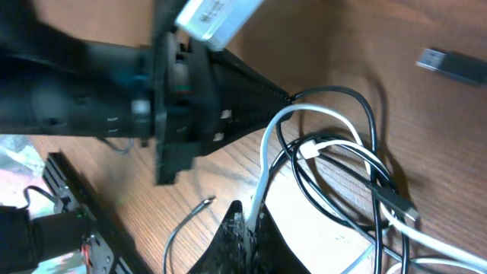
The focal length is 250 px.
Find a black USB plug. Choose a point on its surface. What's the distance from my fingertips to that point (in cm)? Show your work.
Where the fingertips would meet: pixel (240, 226), depth ≈ 9.5 cm
Black USB plug: pixel (464, 68), depth ≈ 16.9 cm
Forward = object depth - fingertip depth = 16.9 - 9.5 = 7.4 cm
Right of the fingertips ≈ 15.4 cm
Down from the fingertips ≈ -8.2 cm
Straight-line distance = √(forward² + right² + down²) = √(7.4² + 15.4² + (-8.2)²) = 19.0 cm
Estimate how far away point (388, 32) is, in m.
0.196
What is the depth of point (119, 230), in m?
0.388
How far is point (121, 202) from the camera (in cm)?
38.8
